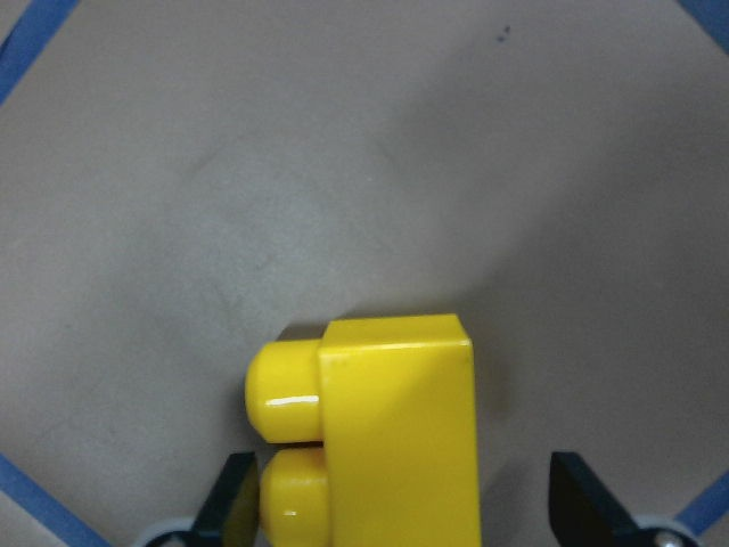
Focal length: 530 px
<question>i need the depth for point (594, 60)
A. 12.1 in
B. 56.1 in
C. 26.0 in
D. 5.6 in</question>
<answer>D.</answer>
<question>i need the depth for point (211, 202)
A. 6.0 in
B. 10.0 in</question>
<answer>A.</answer>
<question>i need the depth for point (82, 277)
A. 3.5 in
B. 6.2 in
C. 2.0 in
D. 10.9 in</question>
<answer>B.</answer>
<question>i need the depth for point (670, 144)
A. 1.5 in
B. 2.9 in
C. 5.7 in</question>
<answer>C.</answer>
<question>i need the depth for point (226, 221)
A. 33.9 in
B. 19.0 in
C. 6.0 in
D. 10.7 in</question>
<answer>C.</answer>
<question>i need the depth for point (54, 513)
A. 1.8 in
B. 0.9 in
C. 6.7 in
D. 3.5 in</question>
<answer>C.</answer>
